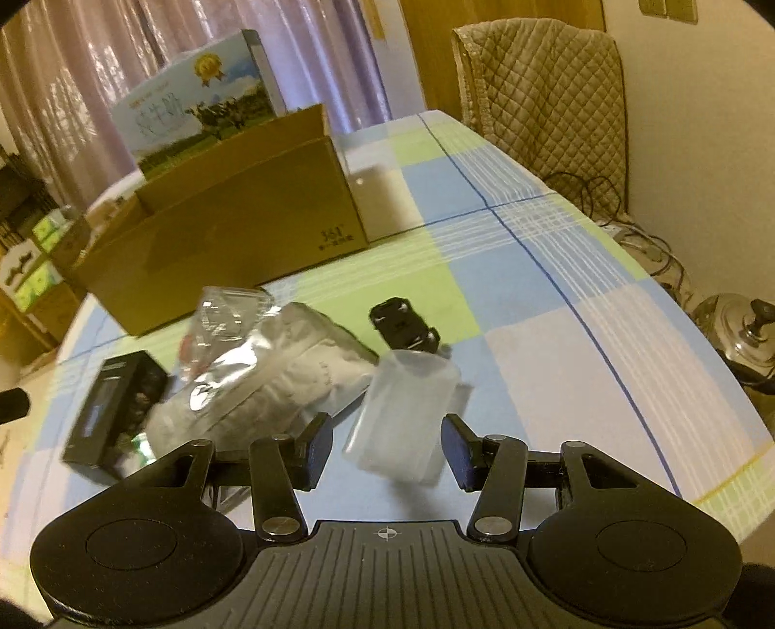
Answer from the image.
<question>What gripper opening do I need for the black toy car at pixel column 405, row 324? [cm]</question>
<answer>3.3 centimeters</answer>
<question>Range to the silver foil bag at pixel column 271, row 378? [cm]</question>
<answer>22.2 centimeters</answer>
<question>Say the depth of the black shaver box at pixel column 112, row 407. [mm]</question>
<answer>247 millimeters</answer>
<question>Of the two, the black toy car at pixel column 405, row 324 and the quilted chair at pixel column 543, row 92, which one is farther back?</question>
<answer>the quilted chair</answer>
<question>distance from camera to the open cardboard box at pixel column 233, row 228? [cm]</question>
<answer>32.4 centimeters</answer>
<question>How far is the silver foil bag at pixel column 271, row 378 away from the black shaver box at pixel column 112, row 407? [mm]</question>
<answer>174 millimeters</answer>
